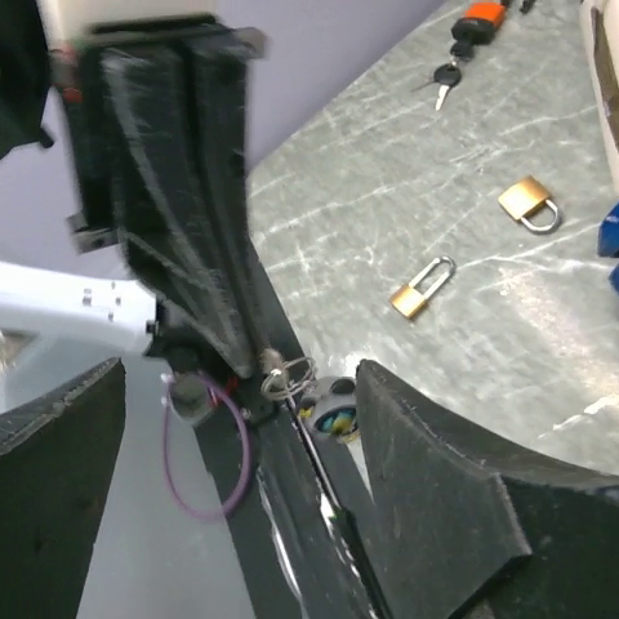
Could you estimate how far the brass padlock at (528, 196) is from the camera, in metres? No need to be exact. -> 0.48
How far into the scene is the key at (448, 74), counting from the camera, in metres? No need to be exact. -> 0.59
Longest side of the brass padlock at (528, 196) — how long, in metres? No need to be exact. -> 0.06
